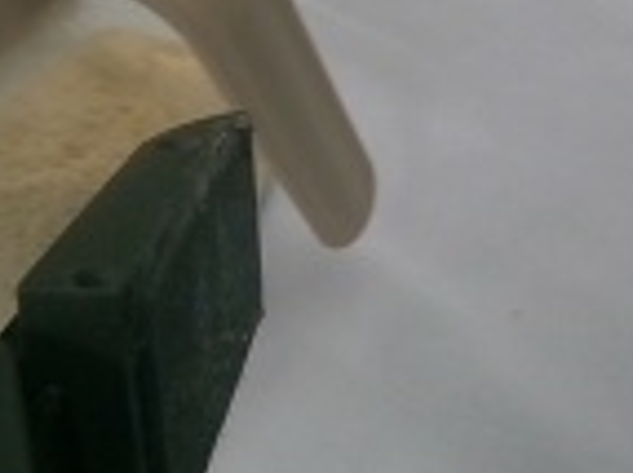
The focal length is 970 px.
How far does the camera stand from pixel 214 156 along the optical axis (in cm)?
9.4

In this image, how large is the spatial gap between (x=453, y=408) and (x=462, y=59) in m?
0.083

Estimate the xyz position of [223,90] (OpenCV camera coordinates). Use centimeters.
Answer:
(-1.3, -2.1, 13.8)

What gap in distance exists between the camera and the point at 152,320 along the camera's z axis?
7.3cm

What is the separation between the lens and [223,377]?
0.300 feet

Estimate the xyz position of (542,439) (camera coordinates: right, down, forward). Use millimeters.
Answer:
(39, 35, 165)

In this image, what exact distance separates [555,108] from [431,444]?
76 mm

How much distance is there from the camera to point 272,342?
19.0 centimetres

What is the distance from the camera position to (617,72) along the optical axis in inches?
7.91

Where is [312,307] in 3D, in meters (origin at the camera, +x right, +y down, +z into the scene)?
(0.000, 0.013, 0.191)

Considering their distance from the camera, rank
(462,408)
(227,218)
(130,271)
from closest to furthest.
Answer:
(130,271) < (227,218) < (462,408)

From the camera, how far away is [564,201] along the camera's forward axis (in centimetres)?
18.8

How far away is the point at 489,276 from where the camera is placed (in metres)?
0.184

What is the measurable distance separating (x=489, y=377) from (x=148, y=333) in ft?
0.362

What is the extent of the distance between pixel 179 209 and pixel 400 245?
11.3 centimetres

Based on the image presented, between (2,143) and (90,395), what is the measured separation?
9.2 cm

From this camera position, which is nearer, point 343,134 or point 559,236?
point 343,134

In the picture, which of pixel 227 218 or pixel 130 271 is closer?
pixel 130 271

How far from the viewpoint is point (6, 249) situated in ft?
0.567

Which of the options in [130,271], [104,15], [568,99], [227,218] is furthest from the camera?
[568,99]

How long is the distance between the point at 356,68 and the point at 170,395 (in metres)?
0.155

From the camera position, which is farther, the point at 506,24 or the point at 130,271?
the point at 506,24

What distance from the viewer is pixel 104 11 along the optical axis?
14.9 centimetres
